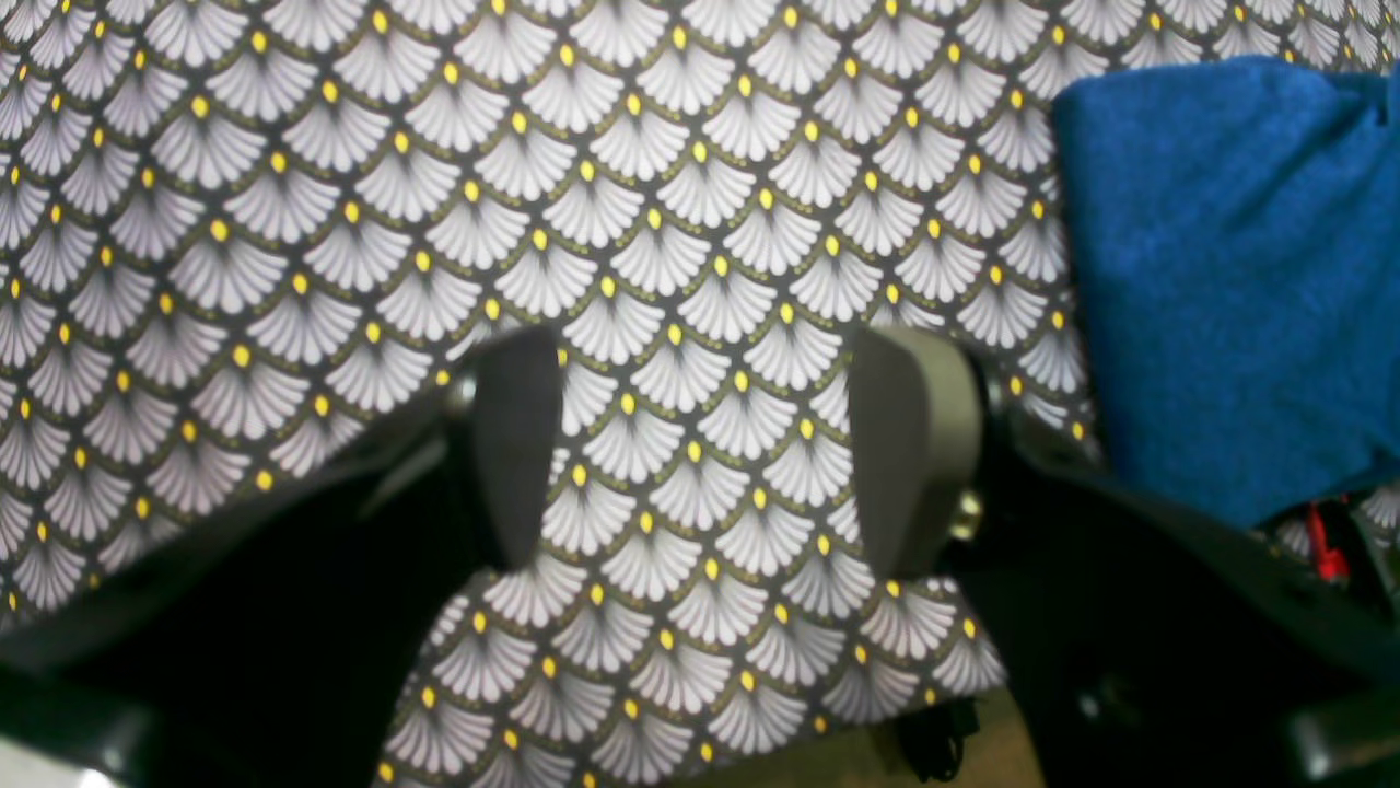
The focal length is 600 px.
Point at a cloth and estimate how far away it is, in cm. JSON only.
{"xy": [1232, 157], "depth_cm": 19.7}
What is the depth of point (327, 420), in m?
0.191
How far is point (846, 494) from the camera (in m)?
0.203
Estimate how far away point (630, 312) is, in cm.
19.9
